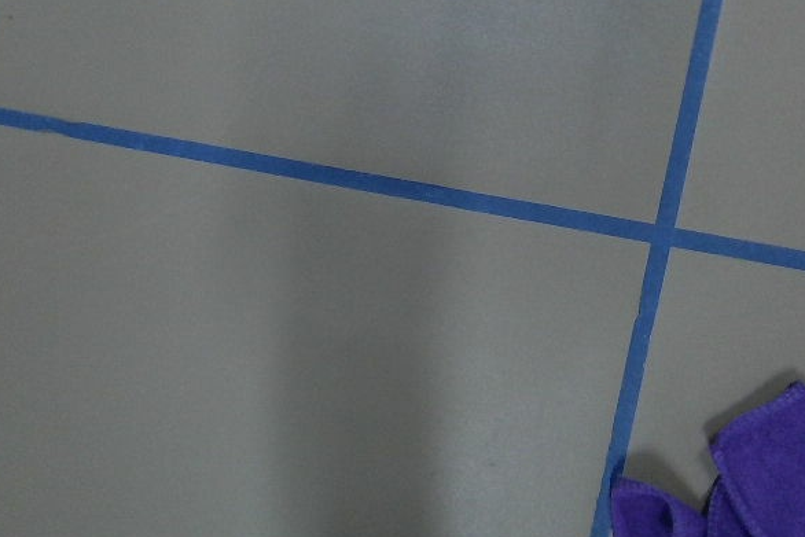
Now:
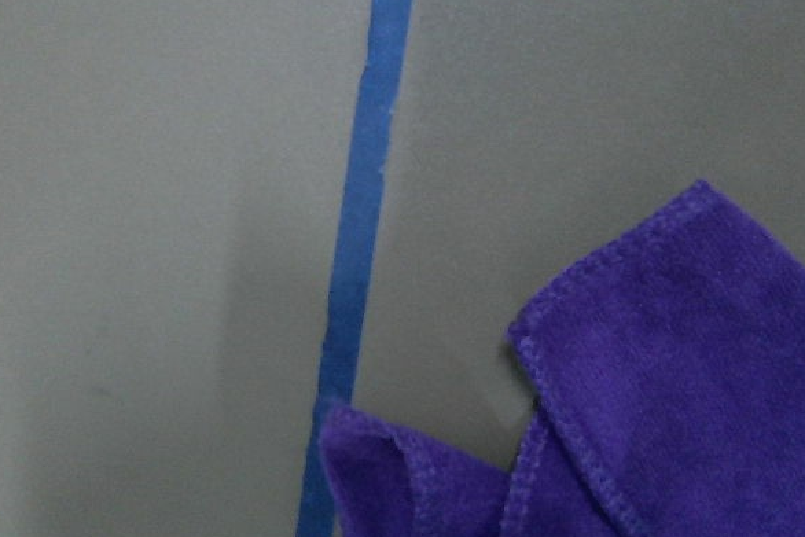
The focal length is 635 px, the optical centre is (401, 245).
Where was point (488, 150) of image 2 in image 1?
[694, 358]
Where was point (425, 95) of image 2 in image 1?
[664, 331]
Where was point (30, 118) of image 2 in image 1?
[469, 332]
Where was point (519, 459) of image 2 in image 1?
[710, 509]
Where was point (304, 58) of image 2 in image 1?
[607, 312]
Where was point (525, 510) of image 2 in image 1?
[715, 533]
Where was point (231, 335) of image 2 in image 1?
[562, 441]
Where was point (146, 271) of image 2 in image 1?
[521, 407]
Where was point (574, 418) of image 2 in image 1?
[737, 490]
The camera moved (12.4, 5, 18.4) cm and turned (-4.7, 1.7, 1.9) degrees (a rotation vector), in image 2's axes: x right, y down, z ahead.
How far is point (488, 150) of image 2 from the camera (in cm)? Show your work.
In image 1: (694, 358)
Lens distortion: small
Without the rotation = (694, 358) rotated by (4.7, -1.7, -1.9) degrees = (671, 295)
Shift in x = 671 - 488 = 183 px
Pixels from centre = 671 - 401 = 270 px
Depth = (focal length × move right - pixels from centre × move ahead) / shift = (635 × 12.4 - 270 × 18.4) / 183 = (7874 - 4968) / 183 = 2906 / 183 = 15.9 cm
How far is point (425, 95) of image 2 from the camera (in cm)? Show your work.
In image 1: (664, 331)
Lens distortion: small
Without the rotation = (664, 331) rotated by (4.7, -1.7, -1.9) degrees = (642, 269)
Shift in x = 642 - 425 = 217 px
Pixels from centre = 642 - 401 = 241 px
Depth = (focal length × move right - pixels from centre × move ahead) / shift = (635 × 12.4 - 241 × 18.4) / 217 = (7874 - 4434.4) / 217 = 3439.6 / 217 = 15.9 cm
